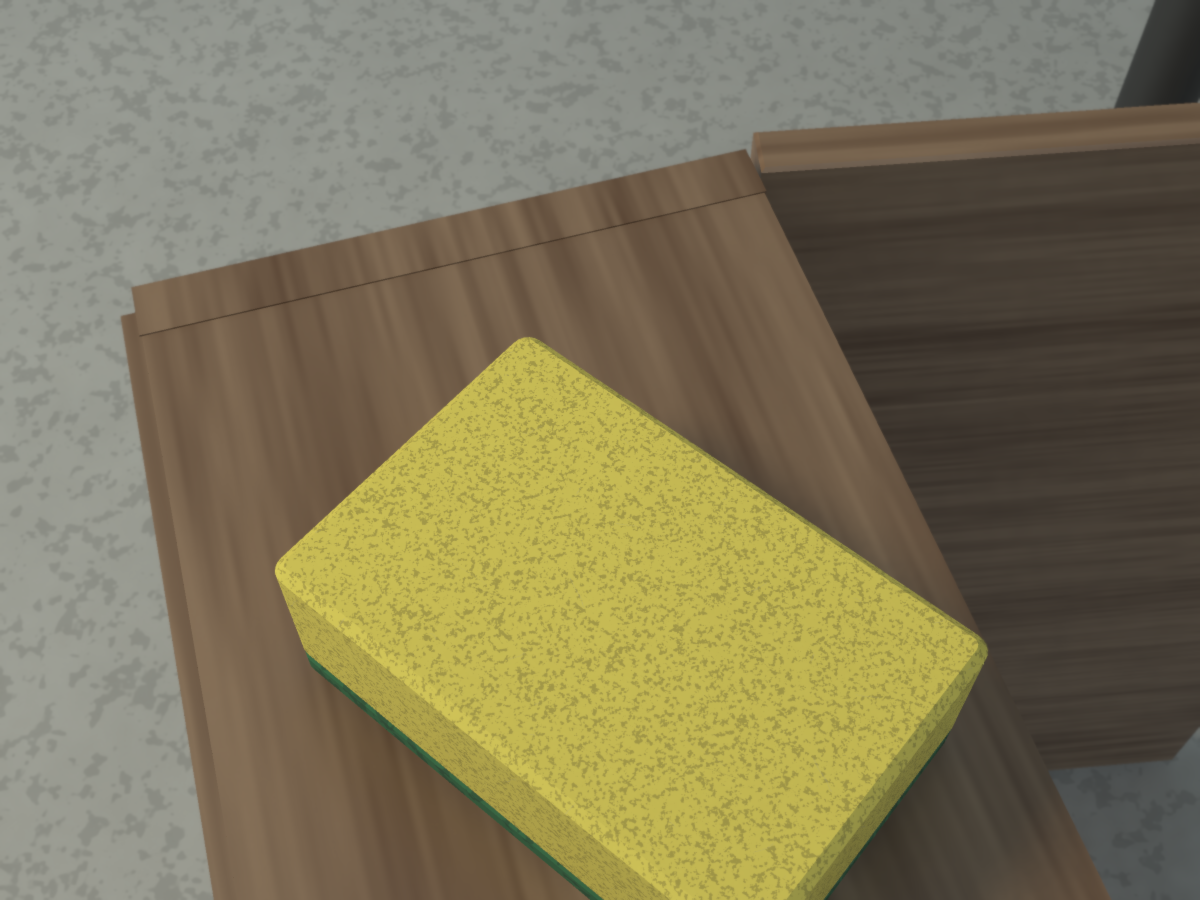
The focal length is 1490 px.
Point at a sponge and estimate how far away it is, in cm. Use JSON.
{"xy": [626, 644], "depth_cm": 25.3}
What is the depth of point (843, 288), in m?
0.407
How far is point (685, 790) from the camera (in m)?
0.239
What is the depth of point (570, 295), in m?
0.344
